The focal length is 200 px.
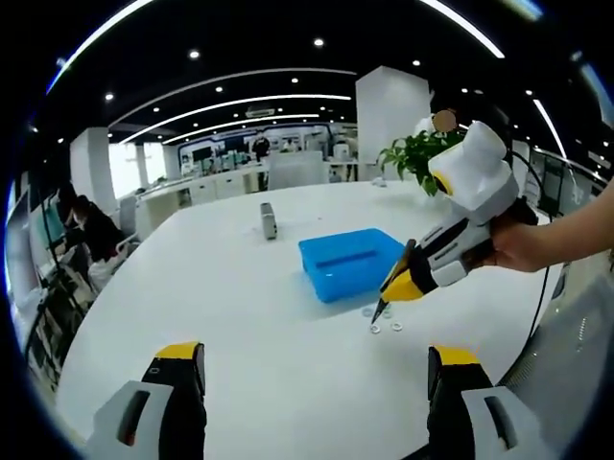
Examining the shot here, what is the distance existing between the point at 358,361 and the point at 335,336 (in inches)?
1.85

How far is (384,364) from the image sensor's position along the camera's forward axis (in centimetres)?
19.7

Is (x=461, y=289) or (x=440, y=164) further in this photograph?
(x=461, y=289)

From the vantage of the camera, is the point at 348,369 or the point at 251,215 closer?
the point at 348,369

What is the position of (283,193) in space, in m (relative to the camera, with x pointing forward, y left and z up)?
(0.982, 0.176, 0.281)

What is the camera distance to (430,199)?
0.817 m

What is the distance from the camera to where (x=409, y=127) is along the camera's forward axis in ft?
8.931

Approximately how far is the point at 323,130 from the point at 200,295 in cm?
559.8

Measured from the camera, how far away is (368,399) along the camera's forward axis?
161mm

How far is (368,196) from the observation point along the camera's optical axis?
85.3 cm

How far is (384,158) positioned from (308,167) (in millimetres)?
1058

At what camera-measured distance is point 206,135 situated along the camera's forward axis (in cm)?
434.3

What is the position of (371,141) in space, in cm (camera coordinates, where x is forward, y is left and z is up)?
(317.6, -95.2, 192.9)

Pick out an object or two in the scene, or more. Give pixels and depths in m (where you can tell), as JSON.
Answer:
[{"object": "blue plastic container", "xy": [350, 262], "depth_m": 0.390}, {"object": "thin metal tweezers", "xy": [380, 309], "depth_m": 0.228}, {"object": "white table", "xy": [241, 307], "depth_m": 0.293}, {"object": "small silver ring washers", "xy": [374, 329]}]

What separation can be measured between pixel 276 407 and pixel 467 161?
0.929 ft

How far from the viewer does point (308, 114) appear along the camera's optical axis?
4612 mm

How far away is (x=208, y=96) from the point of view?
2.859m

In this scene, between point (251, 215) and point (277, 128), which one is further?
point (277, 128)
